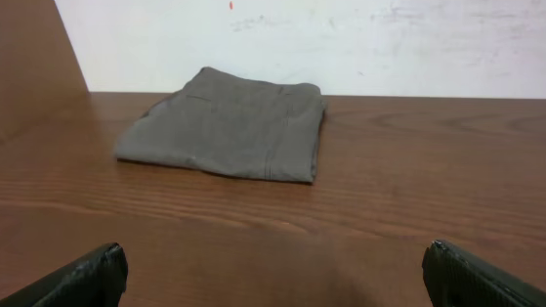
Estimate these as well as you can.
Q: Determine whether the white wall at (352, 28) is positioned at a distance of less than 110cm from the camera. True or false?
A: True
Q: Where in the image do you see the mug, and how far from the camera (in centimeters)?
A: No mug in view
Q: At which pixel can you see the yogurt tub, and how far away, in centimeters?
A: No yogurt tub visible
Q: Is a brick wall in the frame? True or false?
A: False
